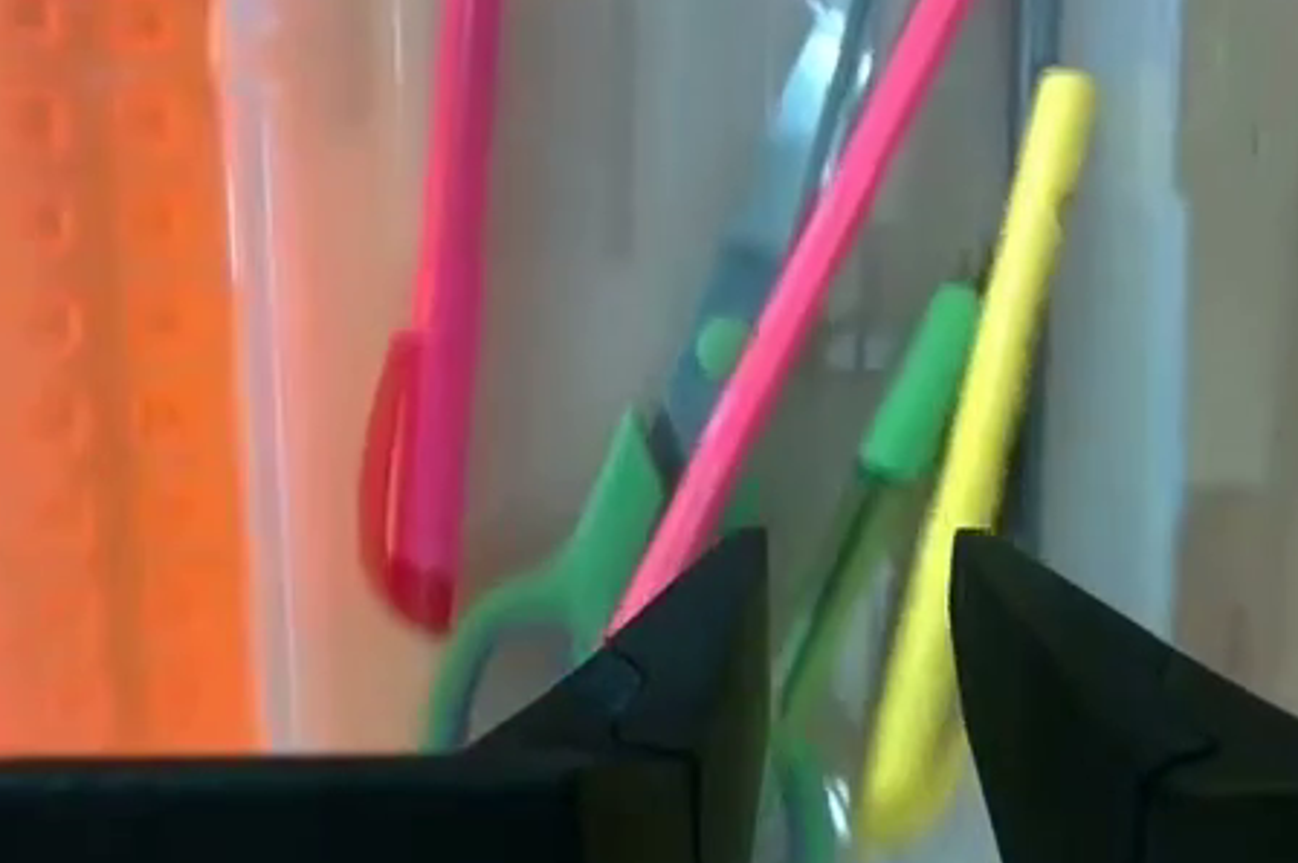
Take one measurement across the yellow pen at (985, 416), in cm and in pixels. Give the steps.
Physical size: about 13.6 cm
Edge pixels: (895, 847), (1058, 67)
Apparent size = sqrt((1058 - 895)^2 + (847 - 67)^2) = 797 px
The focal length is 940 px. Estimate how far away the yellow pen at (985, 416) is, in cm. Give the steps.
Depth = focal length * physical size / apparent size = 940 * 13.6 / 797 = 16.0 cm
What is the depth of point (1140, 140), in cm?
16.6
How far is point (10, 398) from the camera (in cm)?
15.7
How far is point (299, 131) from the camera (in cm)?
14.7
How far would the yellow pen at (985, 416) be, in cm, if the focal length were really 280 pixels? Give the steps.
Depth = focal length * physical size / apparent size = 280 * 13.6 / 797 = 4.8 cm
